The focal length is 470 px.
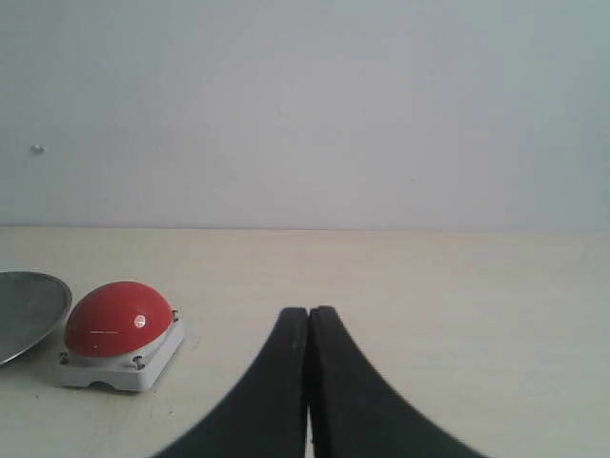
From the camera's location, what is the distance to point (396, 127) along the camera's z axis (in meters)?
0.653

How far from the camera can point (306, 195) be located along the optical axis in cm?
70.2

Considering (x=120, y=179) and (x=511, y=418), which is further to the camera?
(x=120, y=179)

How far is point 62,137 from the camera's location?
0.687 metres

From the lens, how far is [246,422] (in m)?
0.069

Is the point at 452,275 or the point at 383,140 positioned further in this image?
the point at 383,140

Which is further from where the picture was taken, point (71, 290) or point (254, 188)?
point (254, 188)

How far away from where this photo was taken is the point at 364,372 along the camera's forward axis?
0.279 feet

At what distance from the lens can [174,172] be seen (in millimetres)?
699

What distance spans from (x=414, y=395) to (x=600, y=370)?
0.176 meters

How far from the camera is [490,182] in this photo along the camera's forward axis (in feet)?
2.223

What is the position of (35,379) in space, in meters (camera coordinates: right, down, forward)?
(-0.239, 0.151, 0.424)

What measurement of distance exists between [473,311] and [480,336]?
45 millimetres

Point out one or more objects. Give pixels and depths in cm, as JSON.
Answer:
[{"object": "button", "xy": [119, 330], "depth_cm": 40.2}]

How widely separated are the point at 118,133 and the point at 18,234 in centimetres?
22.5

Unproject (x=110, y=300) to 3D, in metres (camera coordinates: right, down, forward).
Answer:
(-0.170, 0.079, 0.416)

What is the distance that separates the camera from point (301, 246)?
666 millimetres

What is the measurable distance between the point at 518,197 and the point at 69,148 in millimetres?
658
